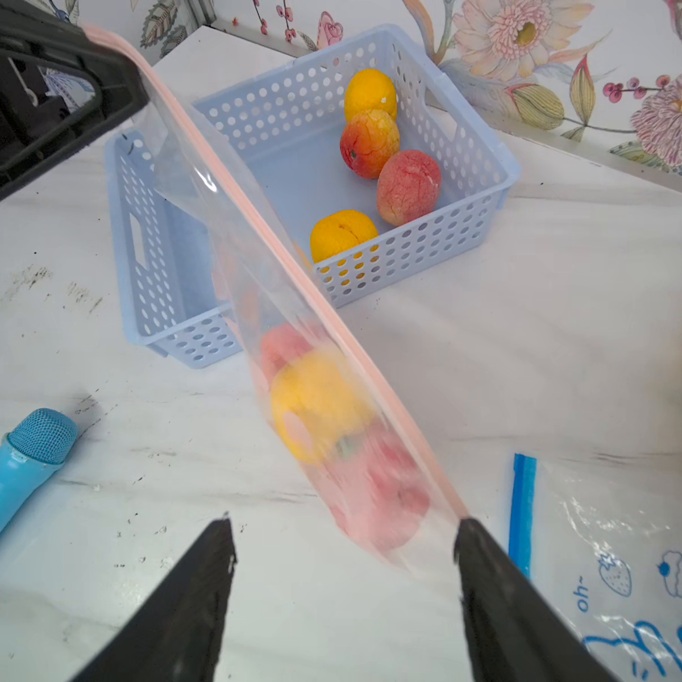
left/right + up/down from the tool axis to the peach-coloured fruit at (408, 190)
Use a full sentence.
To point right at the peach-coloured fruit at (408, 190), I need to shift 6.0 centimeters to the right and 3.5 centimeters up.

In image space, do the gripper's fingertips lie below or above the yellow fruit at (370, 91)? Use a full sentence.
In the image, the gripper's fingertips are below the yellow fruit at (370, 91).

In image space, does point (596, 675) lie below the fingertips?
Yes.

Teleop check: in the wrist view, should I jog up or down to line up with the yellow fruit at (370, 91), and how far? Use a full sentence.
Relative to where the jaws point in the wrist view, the yellow fruit at (370, 91) is 11.6 centimeters up.

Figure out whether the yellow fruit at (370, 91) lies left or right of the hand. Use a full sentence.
With respect to the fingers, the yellow fruit at (370, 91) is located on the right.

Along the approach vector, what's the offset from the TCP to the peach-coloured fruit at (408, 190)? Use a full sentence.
Along where the gripper points, the separation between its tips and the peach-coloured fruit at (408, 190) is 31.0 centimeters.

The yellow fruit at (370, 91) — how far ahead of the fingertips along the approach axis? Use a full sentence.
The gripper's remaining advance to be level with the yellow fruit at (370, 91) is 40.8 centimeters.

